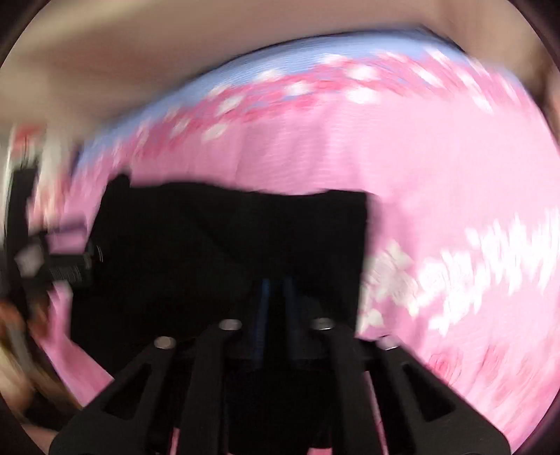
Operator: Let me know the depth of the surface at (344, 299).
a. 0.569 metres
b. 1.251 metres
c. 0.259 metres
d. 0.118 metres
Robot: d
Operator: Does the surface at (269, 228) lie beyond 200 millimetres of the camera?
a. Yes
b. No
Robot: b
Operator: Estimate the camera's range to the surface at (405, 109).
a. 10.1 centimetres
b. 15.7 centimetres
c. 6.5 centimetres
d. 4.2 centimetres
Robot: b
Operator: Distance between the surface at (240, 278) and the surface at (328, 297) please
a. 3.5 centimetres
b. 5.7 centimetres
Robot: b
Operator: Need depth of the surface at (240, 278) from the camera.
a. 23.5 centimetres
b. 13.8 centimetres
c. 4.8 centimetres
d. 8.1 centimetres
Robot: b
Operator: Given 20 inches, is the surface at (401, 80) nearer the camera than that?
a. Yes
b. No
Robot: a
